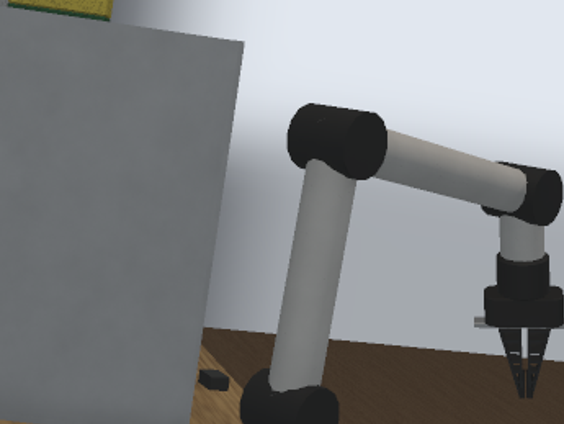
Looking at this photo, what's the depth of point <540, 351>?
Answer: Around 4.5 ft
camera to point <97, 51> distance pls
Answer: Around 4.0 ft
Camera distance of point <159, 320>?
Answer: Around 4.2 ft
Work out which of point <352, 113> and point <154, 187> is closer to the camera.
Answer: Point <352, 113>
Give the depth of point <120, 256> relative to the camera.
Answer: Around 4.1 ft
